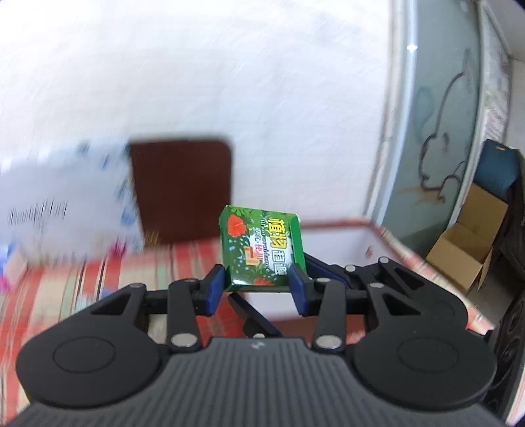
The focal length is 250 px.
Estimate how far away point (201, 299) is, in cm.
9.7
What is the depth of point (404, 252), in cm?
56.3
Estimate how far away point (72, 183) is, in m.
0.393
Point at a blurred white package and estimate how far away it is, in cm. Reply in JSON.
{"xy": [65, 203], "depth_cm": 40.0}
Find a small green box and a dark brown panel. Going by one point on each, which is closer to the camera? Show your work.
Small green box: at (262, 249), depth: about 14.9 cm
Dark brown panel: at (180, 190), depth: about 50.3 cm
Compare the depths: 14.9 < 50.3
Answer: small green box
